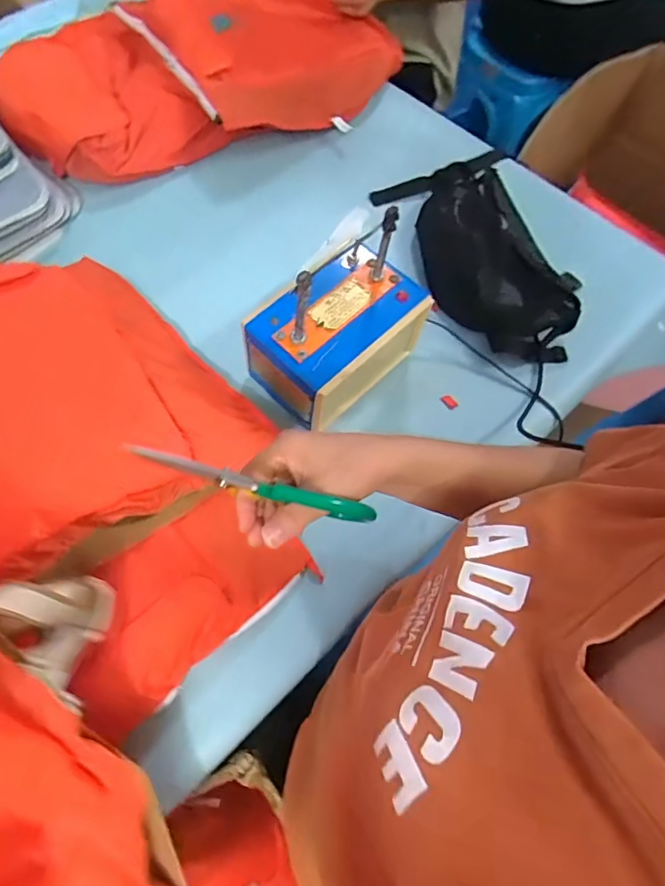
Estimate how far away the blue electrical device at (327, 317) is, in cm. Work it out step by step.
Endpoints: (396, 207), (312, 429)
Actual size ~ 26.7 cm
Apparent size = sqrt((396 - 312)**2 + (429 - 207)**2) = 237 px
Focal length ~ 500 px
Distance from the camera = focal length * actual size / apparent size = 500 * 26.7 / 237 = 56.3 cm
